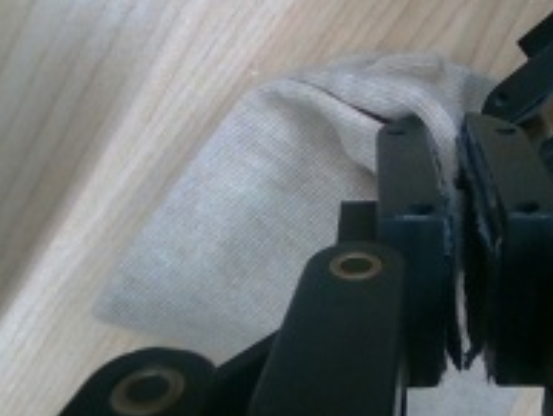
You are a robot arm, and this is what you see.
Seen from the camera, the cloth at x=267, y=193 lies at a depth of 14.2 cm.
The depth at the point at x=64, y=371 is 15.0 cm.
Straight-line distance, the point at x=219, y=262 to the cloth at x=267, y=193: 1.9 cm.
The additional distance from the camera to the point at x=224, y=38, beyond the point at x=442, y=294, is 6.7 cm.
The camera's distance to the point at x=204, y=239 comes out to 14.9 cm.
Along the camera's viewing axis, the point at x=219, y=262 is 14.6 cm out.
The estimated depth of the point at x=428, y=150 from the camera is 9.9 cm.
